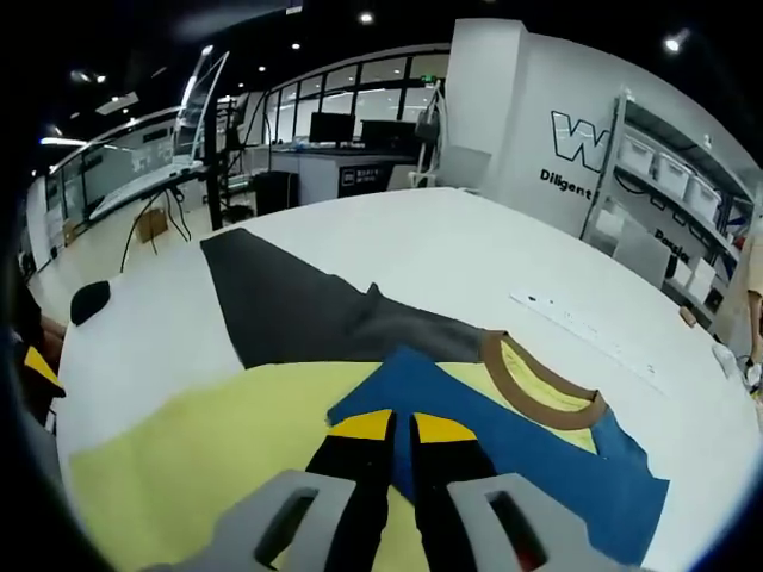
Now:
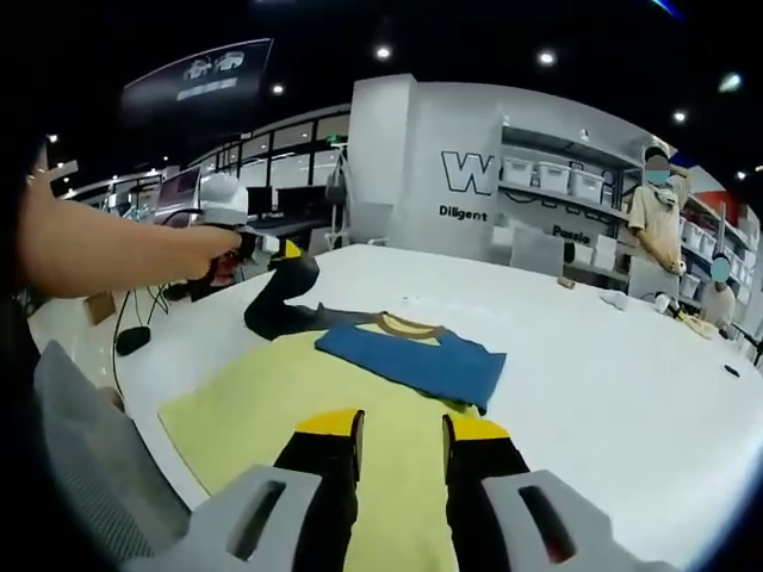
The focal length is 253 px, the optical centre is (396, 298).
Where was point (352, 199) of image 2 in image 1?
[445, 140]
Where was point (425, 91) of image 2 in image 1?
[536, 42]
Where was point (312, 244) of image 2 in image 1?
[393, 181]
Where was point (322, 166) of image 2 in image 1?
[413, 107]
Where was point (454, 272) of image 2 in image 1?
[581, 261]
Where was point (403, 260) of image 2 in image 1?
[512, 223]
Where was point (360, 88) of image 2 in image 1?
[463, 27]
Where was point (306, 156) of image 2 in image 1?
[397, 93]
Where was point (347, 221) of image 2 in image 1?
[436, 162]
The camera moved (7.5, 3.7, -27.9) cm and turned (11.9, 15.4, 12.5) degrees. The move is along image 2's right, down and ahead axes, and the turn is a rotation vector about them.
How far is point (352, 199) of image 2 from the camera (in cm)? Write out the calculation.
In image 1: (445, 140)
Lens distortion: too large to triangulate
Depth by eye ≈ 252.7 cm
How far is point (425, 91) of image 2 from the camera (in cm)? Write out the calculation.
In image 1: (536, 42)
Lens distortion: too large to triangulate
Depth by eye ≈ 216.3 cm
